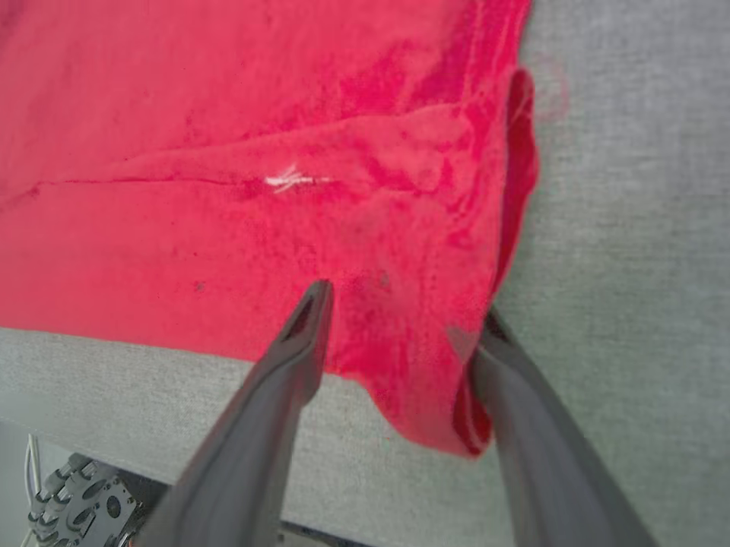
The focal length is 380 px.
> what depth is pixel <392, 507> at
Roughly 12.9 centimetres
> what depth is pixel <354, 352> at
Roughly 12.8 centimetres
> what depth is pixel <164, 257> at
Roughly 15.8 centimetres
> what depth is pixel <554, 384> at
Roughly 10.7 centimetres
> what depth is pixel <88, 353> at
Roughly 18.5 centimetres
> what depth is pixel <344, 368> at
Roughly 13.2 centimetres
